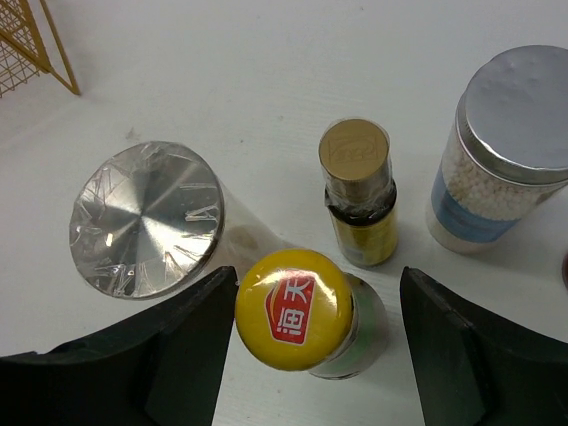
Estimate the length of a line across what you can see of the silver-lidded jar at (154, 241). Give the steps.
Real span ≈ 6.4 cm
Edges: (103, 292), (219, 180)
Span in the image = √((219 − 103)² + (292 − 180)²) = 161 px
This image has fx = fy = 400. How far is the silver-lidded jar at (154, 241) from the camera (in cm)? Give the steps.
Distance = focal length × real span / span in the image = 400 × 6.4 / 161 = 15.9 cm
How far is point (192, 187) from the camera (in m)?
0.160
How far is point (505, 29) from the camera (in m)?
0.329
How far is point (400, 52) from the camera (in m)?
0.339
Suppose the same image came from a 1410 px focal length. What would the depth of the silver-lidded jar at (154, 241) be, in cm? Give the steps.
Distance = focal length × real span / span in the image = 1410 × 6.4 / 161 = 56.0 cm
